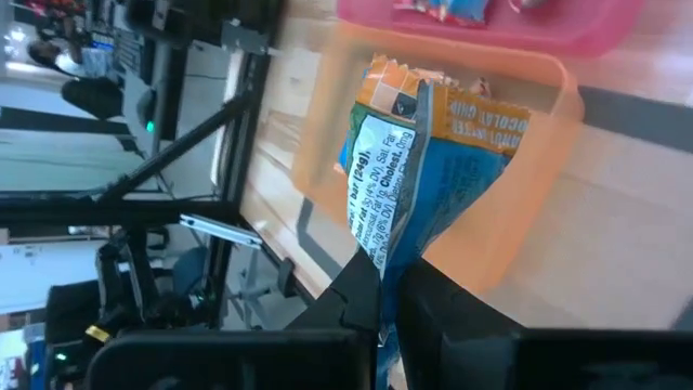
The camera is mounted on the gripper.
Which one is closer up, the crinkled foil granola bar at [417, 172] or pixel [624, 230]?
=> The nearer one is the crinkled foil granola bar at [417, 172].
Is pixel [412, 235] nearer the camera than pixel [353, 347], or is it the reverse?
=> Pixel [353, 347] is closer to the camera.
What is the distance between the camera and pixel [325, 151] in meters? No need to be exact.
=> 0.47 m.
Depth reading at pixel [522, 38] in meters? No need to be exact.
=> Somewhere near 0.28 m.
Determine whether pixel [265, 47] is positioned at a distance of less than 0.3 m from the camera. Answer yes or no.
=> no
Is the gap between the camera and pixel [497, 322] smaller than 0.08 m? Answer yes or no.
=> yes
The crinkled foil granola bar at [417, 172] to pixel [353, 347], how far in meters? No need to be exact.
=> About 0.04 m, straight-line.
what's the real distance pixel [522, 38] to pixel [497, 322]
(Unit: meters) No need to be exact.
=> That's roughly 0.29 m.
